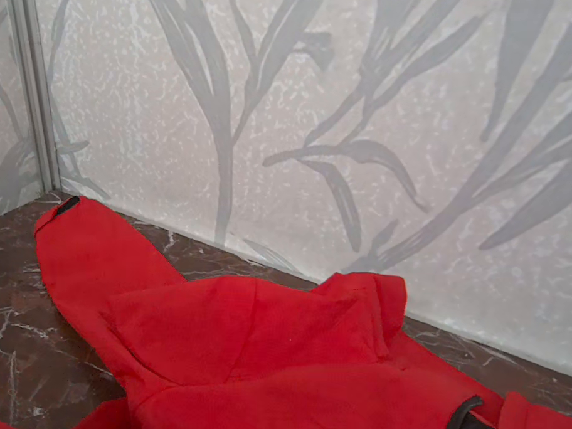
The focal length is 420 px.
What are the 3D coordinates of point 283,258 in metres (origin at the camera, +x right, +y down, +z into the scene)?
(-0.009, 0.067, 0.669)

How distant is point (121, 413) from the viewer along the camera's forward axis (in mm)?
343

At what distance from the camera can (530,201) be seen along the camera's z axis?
21.15 inches

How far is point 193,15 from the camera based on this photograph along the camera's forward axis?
0.597m

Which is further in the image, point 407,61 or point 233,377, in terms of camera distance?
point 407,61

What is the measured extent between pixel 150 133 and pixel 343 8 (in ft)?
1.067

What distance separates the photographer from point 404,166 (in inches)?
22.38

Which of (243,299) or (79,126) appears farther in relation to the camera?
(79,126)

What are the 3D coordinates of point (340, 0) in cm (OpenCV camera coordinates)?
(4.9, -21.5, 53.5)

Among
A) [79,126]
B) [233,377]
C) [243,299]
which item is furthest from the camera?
[79,126]

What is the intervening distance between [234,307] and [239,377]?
0.065m

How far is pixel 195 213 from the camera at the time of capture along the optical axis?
2.309 ft

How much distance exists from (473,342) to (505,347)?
59 millimetres

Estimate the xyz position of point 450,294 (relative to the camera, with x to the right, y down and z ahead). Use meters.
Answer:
(0.194, 0.100, 0.596)

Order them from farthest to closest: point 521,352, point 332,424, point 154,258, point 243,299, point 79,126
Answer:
point 79,126
point 521,352
point 154,258
point 243,299
point 332,424

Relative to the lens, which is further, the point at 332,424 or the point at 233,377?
the point at 233,377

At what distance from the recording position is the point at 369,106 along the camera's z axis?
0.561 m

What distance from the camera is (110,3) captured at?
2.080ft

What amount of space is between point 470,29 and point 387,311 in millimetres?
271

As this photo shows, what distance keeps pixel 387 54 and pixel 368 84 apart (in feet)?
0.110

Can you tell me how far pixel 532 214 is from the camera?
1.768 feet

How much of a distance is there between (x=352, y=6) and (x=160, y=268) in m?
0.355

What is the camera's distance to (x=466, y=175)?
1.802 feet
